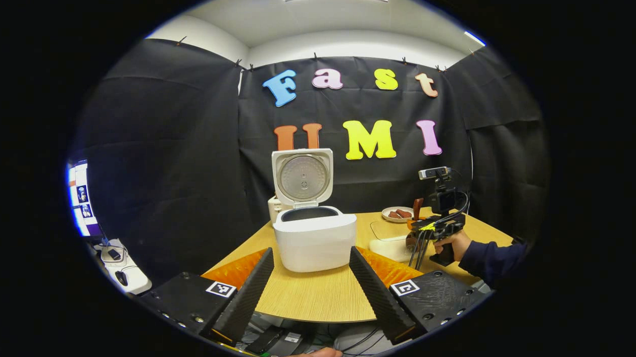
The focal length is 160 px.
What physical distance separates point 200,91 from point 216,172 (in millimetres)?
591

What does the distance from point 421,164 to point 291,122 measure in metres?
0.91

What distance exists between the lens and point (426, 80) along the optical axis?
78.8cm

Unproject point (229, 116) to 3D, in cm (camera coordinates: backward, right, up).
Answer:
(-86.0, -57.7, 46.3)

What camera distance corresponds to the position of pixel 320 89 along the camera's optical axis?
964 millimetres

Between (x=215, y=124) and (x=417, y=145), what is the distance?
127.4 cm

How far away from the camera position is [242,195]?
3.152ft

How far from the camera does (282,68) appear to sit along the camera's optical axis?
96.1 cm

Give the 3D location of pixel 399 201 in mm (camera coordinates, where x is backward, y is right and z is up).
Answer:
(-951, 533, -174)

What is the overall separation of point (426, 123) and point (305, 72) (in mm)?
964

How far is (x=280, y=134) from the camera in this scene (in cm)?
100.3

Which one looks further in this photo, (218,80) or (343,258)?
(218,80)

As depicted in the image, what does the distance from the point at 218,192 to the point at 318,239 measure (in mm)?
721

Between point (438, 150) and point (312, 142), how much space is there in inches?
33.95

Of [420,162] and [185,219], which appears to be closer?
[185,219]

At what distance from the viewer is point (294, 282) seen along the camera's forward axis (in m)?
0.34

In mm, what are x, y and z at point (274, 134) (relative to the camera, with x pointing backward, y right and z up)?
(-1007, -288, 334)

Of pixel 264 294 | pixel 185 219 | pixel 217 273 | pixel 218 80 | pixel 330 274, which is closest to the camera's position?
pixel 217 273

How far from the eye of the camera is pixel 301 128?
0.99 metres

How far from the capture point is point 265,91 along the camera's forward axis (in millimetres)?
989

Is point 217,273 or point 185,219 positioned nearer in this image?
point 217,273

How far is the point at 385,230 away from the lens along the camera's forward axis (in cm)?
62.6

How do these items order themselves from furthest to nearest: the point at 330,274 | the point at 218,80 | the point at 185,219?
the point at 218,80, the point at 185,219, the point at 330,274
